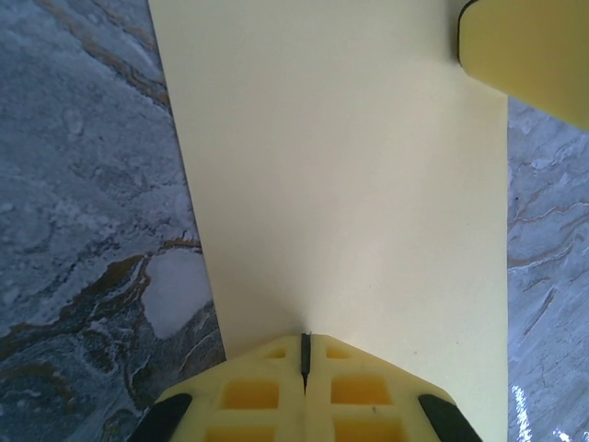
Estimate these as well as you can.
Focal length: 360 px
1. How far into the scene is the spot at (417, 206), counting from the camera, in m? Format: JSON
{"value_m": 0.102}
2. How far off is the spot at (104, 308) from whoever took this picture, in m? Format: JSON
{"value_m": 0.069}
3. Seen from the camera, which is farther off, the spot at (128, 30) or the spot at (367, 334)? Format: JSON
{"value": "spot at (367, 334)"}
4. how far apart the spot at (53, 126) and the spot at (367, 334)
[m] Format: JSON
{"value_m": 0.090}
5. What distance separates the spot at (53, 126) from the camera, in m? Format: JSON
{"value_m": 0.058}
